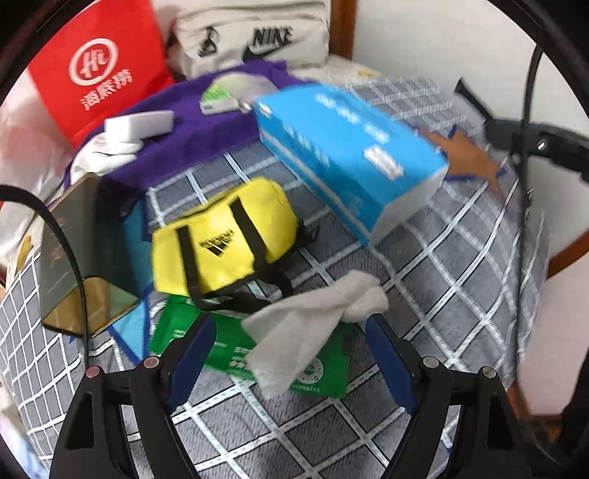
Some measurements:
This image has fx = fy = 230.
Question: From this vantage point, how far off is point (286,379)? A rough figure will do.
Answer: 10 cm

Question: What's the distance from my viewpoint to point (216,76)? A rough figure will do.
Answer: 27 cm

Question: I want to know how far point (316,387) is from the camera. A rough figure will do.
Answer: 10 cm

